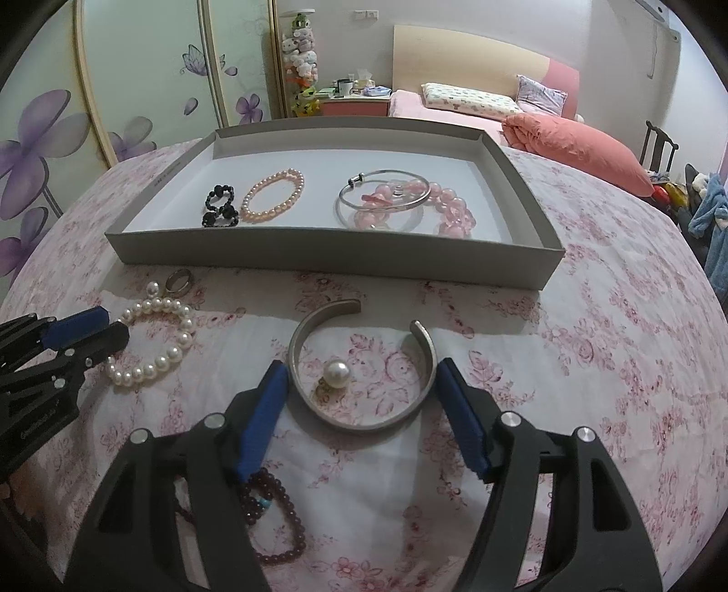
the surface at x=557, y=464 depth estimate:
5.8 cm
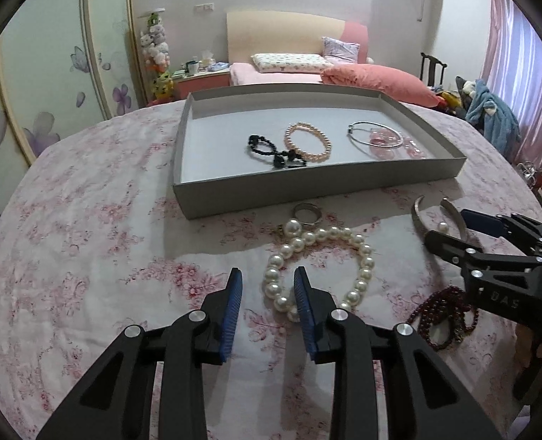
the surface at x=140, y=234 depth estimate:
14.6 cm
